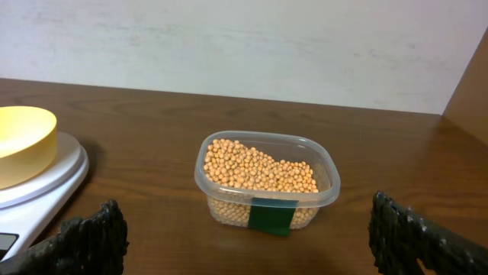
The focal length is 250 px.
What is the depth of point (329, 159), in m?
0.29
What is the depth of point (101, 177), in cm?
34.0
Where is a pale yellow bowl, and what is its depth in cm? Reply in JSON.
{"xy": [27, 122], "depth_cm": 30.8}
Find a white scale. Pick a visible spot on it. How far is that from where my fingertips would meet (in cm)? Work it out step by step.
Where the fingertips would meet: at (241, 227), depth ≈ 9.5 cm
White scale: at (33, 199), depth ≈ 26.8 cm
Ahead = object depth − fingertip depth = 26.8 − 9.5 = 17.3 cm
Right of the fingertips ≈ -22.8 cm
Down from the fingertips ≈ 3.5 cm
Straight-line distance = √(ahead² + right² + down²) = √(17.3² + (-22.8)² + 3.5²) = 28.8 cm
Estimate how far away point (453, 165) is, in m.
0.44
